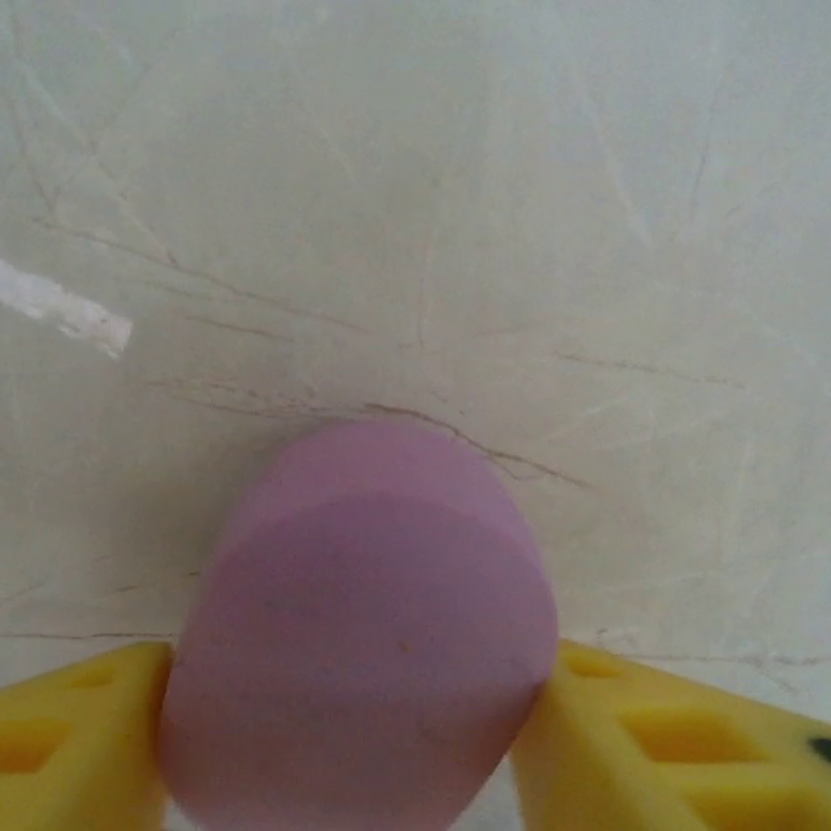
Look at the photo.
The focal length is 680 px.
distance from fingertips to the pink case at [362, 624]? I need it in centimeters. 2.6 centimeters
